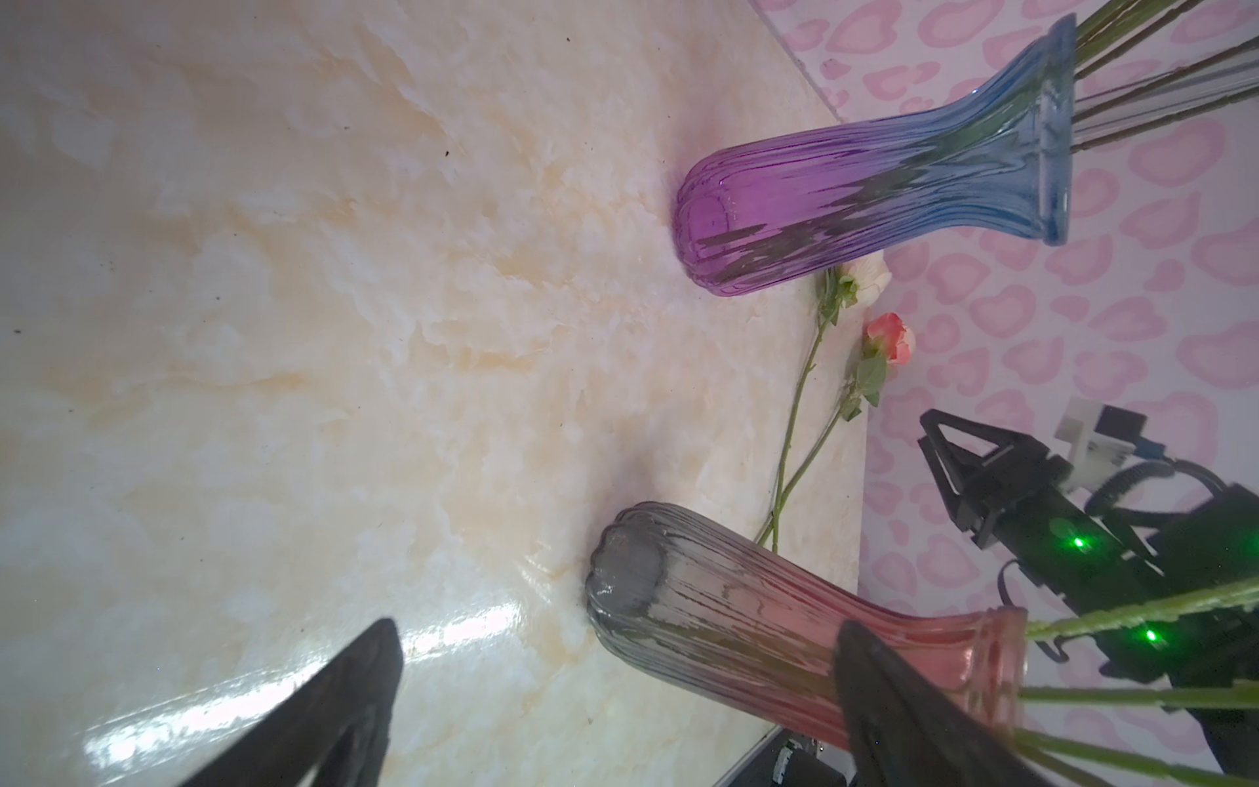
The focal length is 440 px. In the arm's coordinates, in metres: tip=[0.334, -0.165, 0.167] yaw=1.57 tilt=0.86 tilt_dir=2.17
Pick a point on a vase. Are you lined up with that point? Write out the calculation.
Vase: at (789, 206)
Spot straight below the gripper: (372, 503)
Error right in the picture: about 0.233 m
Error up in the picture: about 0.164 m
Picture right, in the arm's axes = (cos(yaw), sin(yaw)) = (cos(1.57), sin(1.57)) = (0.001, 1.000)
Picture up, in the arm's axes = (-sin(yaw), cos(yaw)) = (-1.000, 0.001)
Move = error right * picture right + error up * picture up = 0.233 * (0.001, 1.000) + 0.164 * (-1.000, 0.001) = (-0.164, 0.233) m
New position = tip + move = (0.334, -0.165) + (-0.164, 0.233) = (0.170, 0.068) m
Distance to move = sqrt((-0.164)^2 + 0.233^2) = 0.285 m
Lined up (within 0.02 m)? 0.285 >= 0.02, so no
